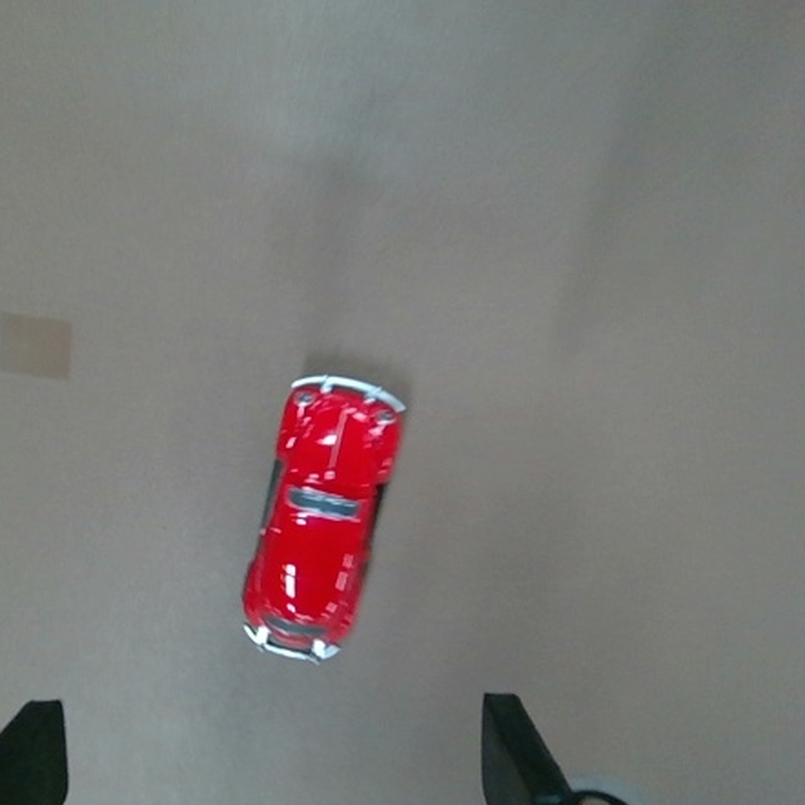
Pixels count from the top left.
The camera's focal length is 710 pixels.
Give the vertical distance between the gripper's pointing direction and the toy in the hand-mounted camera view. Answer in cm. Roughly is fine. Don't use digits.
up: three centimetres
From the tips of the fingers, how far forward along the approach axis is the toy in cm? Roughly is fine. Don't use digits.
ten centimetres
